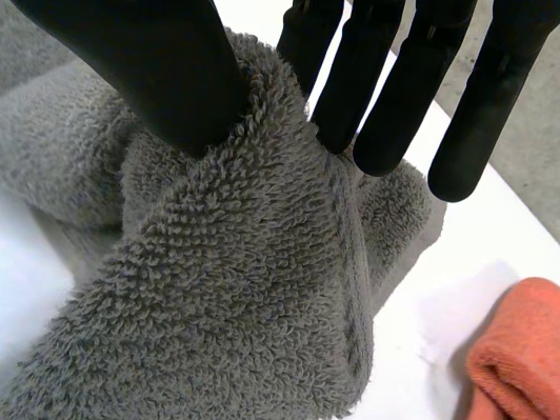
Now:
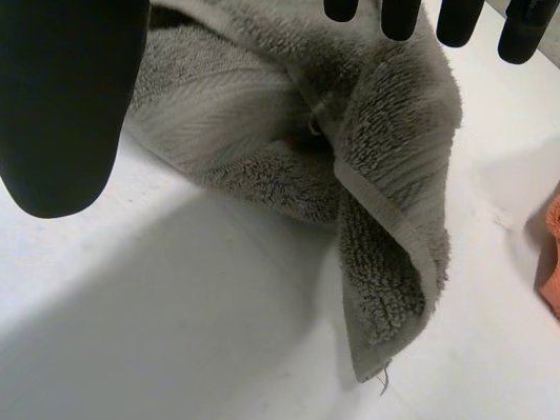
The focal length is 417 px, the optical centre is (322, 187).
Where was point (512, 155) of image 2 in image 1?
[448, 281]
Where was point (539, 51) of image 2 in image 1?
[490, 166]
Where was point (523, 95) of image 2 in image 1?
[468, 215]
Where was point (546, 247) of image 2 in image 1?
[467, 386]
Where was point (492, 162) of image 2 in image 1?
[426, 290]
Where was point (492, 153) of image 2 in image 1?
[428, 279]
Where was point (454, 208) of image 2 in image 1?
[381, 343]
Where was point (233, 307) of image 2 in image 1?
out of view
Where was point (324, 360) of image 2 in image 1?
out of view
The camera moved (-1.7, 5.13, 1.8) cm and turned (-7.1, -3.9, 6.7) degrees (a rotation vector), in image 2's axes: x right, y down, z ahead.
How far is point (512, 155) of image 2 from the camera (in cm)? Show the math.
Same point in image 1: (448, 281)
Lens distortion: small
Corrected for the turn = (448, 281) rotated by (7.1, 3.9, -6.7) degrees = (484, 213)
Parallax in y = 213 - 155 = 58 px
Pixels from centre = 213 - 187 = 26 px
Depth = (focal length * move down - pixels from centre * move ahead) / parallax = (417 * 5.13 - 26 * 1.8) / 58 = (2139.21 - 46.8) / 58 = 2092.41 / 58 = 36.1 cm
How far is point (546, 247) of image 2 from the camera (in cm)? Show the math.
Same point in image 1: (467, 386)
Lens distortion: small
Corrected for the turn = (467, 386) rotated by (7.1, 3.9, -6.7) degrees = (511, 311)
Parallax in y = 311 - 247 = 64 px
Pixels from centre = 311 - 187 = 124 px
Depth = (focal length * move down - pixels from centre * move ahead) / parallax = (417 * 5.13 - 124 * 1.8) / 64 = (2139.21 - 223.2) / 64 = 1916.01 / 64 = 29.9 cm
